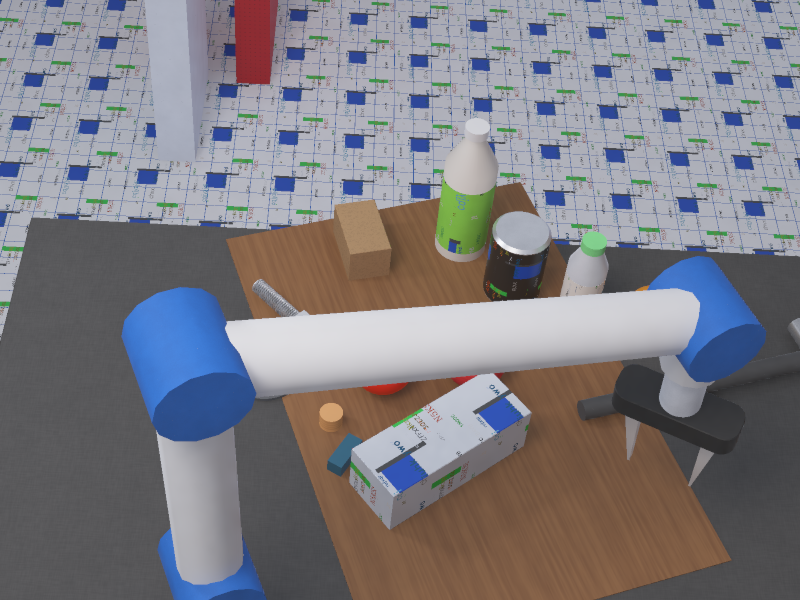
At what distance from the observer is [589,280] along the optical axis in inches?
65.49

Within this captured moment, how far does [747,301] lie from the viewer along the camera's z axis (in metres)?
1.790

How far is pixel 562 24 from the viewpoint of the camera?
360.3 cm

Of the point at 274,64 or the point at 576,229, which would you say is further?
the point at 274,64

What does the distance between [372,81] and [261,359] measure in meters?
2.432

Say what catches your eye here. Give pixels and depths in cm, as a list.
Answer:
- can (516, 257): 167.4 cm
- bottle (467, 195): 170.6 cm

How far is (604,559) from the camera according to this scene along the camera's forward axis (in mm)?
1519

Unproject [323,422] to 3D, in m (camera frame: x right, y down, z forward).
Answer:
(-0.089, 0.143, 1.596)

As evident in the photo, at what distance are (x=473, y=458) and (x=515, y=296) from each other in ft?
0.881

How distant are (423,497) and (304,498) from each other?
136 mm

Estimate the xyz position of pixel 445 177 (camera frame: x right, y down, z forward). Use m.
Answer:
(0.057, -0.153, 1.715)

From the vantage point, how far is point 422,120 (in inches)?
130.57

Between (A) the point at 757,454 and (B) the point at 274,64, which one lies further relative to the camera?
(B) the point at 274,64

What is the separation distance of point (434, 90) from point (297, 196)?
508 millimetres

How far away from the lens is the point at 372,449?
1.510 metres

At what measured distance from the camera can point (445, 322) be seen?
1.120m

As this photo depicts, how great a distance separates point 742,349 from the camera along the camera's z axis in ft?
4.120
